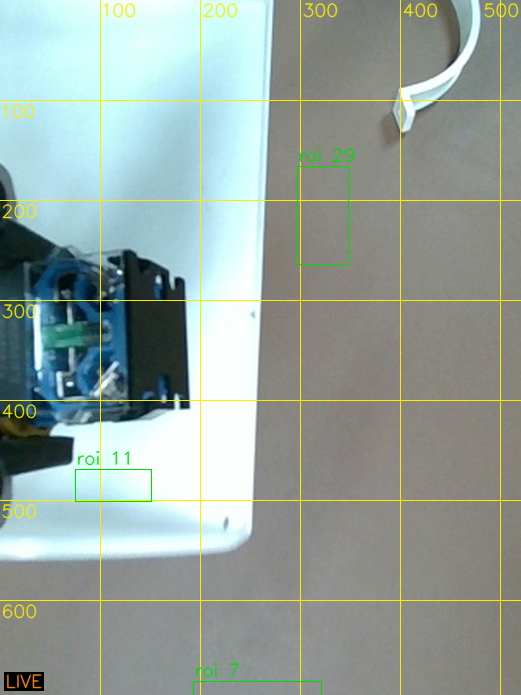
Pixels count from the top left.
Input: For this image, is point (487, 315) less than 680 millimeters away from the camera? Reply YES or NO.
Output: YES
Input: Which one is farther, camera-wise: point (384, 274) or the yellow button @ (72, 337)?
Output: Point (384, 274)
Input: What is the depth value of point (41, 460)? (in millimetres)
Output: 137 millimeters
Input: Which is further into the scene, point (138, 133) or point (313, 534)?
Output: Point (313, 534)
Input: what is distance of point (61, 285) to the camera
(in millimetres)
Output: 132 millimeters
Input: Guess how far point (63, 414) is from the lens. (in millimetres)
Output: 128 millimeters
